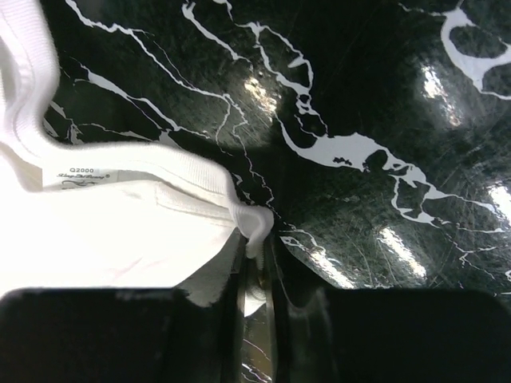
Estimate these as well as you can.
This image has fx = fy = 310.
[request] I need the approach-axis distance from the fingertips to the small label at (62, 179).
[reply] 0.8 inches
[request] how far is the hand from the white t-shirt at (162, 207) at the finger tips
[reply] 1.8 inches
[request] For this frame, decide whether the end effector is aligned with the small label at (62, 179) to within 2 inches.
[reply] No
